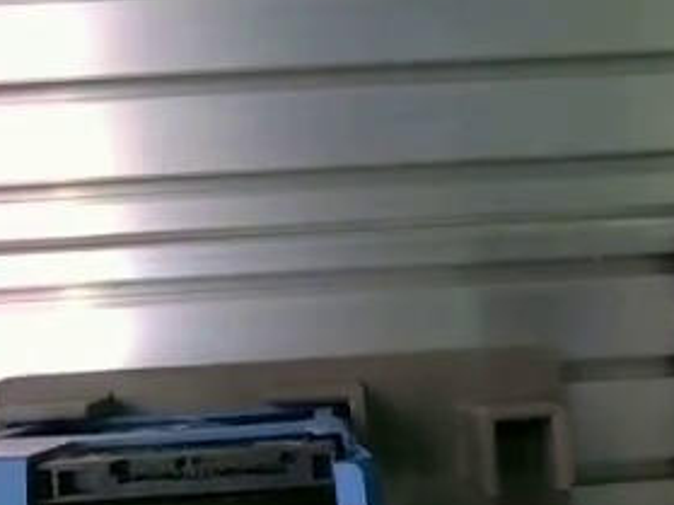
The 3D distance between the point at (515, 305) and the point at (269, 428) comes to 6.0 inches.
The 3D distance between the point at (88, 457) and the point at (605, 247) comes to 9.1 inches.
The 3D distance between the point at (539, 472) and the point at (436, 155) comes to 5.0 inches.
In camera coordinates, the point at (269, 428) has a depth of 9.6 inches.
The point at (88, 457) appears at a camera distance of 8.5 inches.
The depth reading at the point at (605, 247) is 14.7 inches.
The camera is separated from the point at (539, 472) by 13.7 inches.
